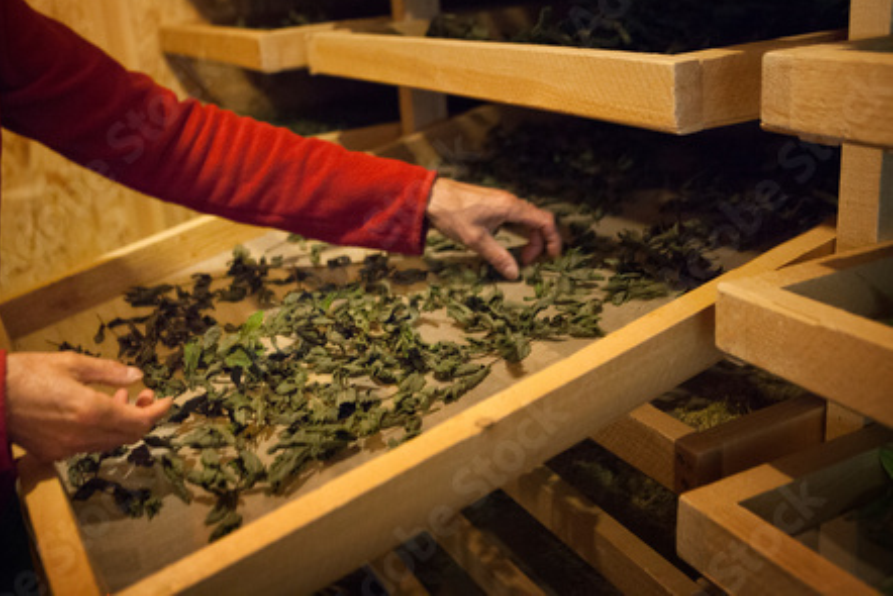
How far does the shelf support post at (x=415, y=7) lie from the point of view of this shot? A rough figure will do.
approx. 2.1 m
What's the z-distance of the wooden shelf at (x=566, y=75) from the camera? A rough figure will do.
approx. 1.5 m
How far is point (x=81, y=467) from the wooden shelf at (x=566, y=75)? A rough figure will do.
approx. 0.7 m
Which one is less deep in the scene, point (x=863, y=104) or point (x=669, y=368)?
point (x=863, y=104)
